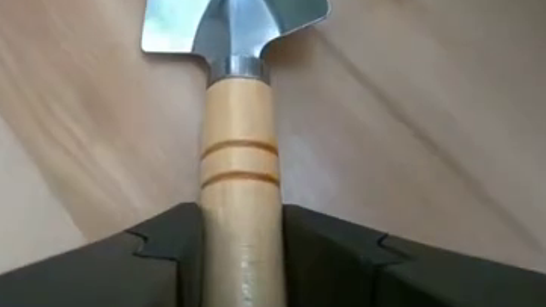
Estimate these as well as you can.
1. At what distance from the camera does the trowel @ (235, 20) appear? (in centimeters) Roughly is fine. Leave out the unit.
12
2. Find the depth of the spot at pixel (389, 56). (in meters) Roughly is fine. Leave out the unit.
0.13
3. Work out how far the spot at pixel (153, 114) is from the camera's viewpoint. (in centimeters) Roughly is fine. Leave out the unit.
12
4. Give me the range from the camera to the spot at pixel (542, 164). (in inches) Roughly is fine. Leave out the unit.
5
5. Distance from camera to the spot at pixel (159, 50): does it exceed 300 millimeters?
No.
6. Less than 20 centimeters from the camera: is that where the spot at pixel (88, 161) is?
Yes.
